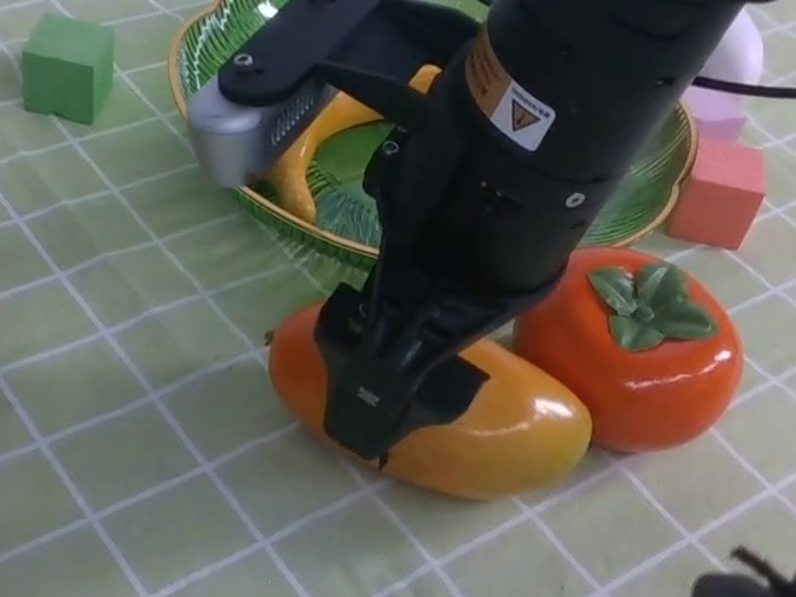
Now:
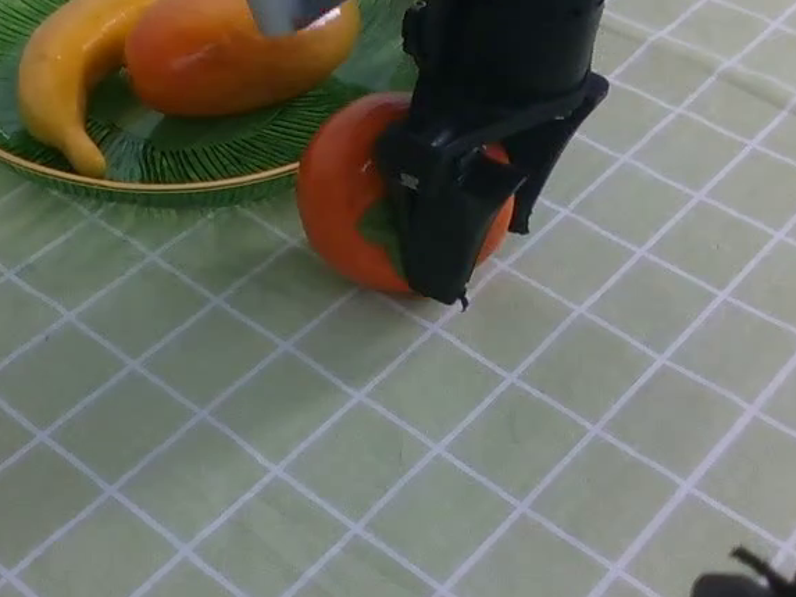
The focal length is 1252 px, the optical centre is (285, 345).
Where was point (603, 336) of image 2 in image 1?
[791, 521]
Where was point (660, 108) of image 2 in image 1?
out of view
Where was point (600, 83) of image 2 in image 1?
moved
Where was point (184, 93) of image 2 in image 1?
hidden
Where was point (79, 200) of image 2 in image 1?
[287, 242]
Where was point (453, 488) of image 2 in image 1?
out of view
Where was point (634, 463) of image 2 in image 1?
out of view
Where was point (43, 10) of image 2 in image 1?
hidden
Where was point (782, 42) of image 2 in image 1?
out of view
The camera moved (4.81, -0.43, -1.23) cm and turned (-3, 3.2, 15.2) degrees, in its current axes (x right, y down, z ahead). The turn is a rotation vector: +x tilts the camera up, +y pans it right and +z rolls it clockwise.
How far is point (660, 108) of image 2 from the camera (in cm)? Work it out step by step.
In image 1: out of view, so can't triangulate
Depth by eye: about 63.2 cm
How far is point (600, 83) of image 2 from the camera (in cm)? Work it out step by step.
In image 1: it moved, so can't triangulate
Depth by eye: about 45.8 cm
